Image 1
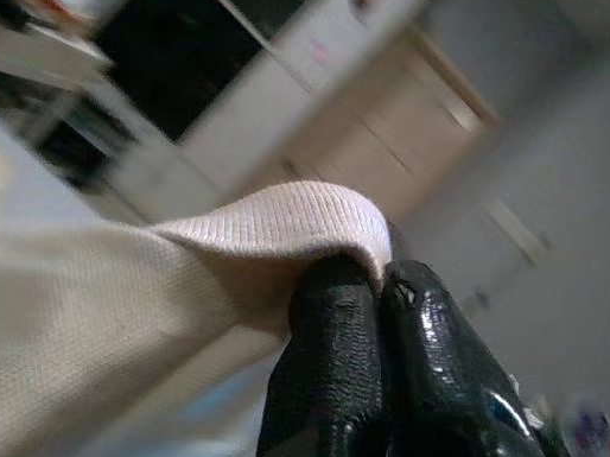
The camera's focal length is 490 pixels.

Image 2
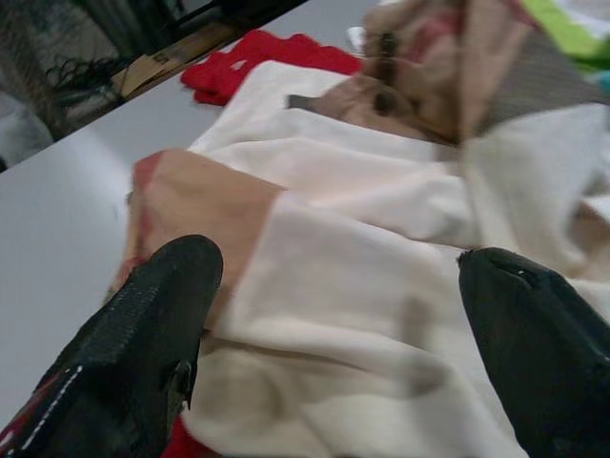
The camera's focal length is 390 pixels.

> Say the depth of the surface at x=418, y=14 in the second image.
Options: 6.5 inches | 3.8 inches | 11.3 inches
6.5 inches
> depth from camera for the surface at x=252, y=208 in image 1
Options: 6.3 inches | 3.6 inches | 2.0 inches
3.6 inches
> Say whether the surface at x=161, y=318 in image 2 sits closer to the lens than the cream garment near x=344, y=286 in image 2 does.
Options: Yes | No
Yes
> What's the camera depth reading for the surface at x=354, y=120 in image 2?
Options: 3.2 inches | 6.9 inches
6.9 inches
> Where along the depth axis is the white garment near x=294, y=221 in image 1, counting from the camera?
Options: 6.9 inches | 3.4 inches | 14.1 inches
3.4 inches
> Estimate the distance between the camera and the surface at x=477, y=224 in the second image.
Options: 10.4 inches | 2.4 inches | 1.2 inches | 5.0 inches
5.0 inches
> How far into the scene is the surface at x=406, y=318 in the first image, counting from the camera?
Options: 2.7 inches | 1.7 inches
2.7 inches
